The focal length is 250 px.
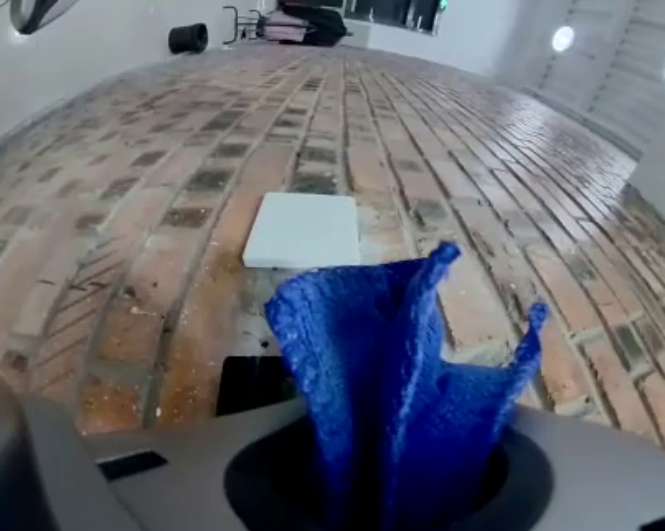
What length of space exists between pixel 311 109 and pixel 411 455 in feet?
1.822

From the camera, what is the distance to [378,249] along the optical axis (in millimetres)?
207

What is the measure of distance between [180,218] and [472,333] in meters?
0.270

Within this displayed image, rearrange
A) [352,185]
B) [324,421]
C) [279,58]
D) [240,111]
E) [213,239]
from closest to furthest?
[324,421], [213,239], [352,185], [240,111], [279,58]

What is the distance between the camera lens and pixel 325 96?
55.5 cm

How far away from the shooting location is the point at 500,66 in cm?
281.3

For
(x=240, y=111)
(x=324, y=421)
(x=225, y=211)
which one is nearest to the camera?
(x=324, y=421)

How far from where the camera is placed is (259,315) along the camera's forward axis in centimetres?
16.4

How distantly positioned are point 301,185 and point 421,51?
438.4 centimetres

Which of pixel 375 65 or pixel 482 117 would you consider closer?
pixel 482 117

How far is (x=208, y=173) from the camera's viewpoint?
28.7 centimetres

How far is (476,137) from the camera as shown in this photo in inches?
17.78

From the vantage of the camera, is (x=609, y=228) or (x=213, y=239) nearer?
(x=213, y=239)

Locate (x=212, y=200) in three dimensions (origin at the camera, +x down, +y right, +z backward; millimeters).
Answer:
(-64, -123, -250)

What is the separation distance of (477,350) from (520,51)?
519.5 centimetres

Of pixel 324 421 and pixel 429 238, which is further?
pixel 429 238

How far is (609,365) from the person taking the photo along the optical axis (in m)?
0.118

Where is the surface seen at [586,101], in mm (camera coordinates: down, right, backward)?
(-2452, 3386, -1947)

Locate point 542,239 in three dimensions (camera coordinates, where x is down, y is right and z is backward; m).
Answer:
(-0.032, 0.242, -0.224)

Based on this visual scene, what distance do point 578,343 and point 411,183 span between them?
249 millimetres

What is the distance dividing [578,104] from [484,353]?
14.936 ft

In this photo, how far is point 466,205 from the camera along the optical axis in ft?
0.856

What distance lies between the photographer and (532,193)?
0.299 m
